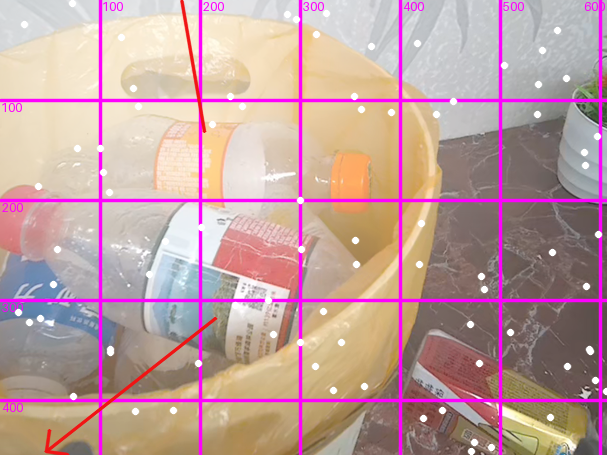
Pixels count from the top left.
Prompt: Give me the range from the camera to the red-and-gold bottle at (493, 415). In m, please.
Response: 0.384

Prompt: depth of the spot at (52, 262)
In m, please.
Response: 0.235

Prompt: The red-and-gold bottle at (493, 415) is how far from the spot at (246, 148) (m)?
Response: 0.289

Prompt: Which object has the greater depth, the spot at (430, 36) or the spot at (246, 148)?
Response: spot at (430, 36)

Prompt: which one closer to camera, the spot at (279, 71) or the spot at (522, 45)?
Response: spot at (279, 71)

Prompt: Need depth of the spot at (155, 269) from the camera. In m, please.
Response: 0.208

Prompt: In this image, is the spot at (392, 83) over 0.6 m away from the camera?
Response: No.

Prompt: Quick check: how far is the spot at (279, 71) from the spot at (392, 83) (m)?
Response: 0.097

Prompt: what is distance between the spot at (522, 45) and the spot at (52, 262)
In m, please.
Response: 0.703

